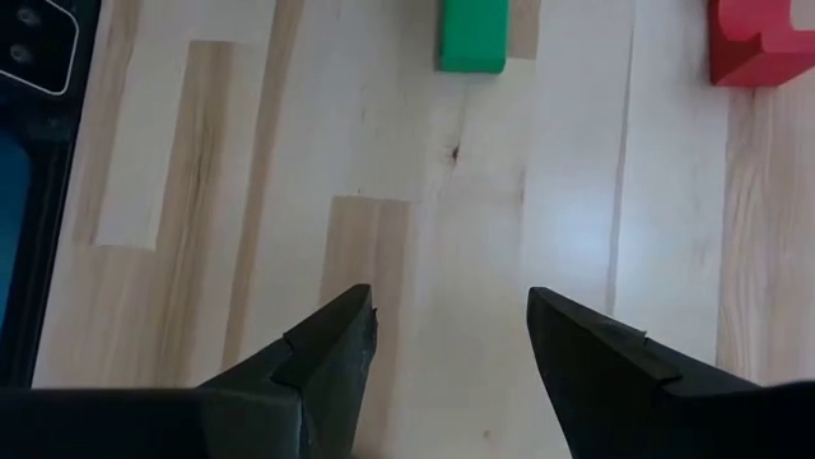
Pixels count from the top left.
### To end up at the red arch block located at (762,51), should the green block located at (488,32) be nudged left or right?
right

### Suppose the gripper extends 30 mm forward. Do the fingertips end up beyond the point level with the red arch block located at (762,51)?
no

